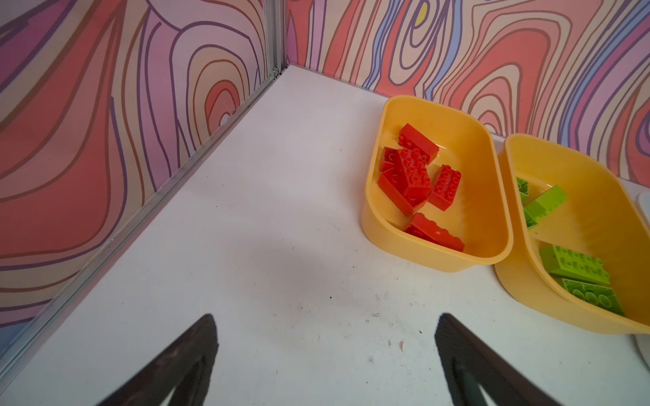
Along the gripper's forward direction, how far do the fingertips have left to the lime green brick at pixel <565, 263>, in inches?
5.9 inches
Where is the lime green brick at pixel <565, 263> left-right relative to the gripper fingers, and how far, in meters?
right: 0.294 meters
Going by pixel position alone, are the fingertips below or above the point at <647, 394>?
above
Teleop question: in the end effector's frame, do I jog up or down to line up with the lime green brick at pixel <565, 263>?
down
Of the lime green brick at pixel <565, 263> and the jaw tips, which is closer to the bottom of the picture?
the jaw tips
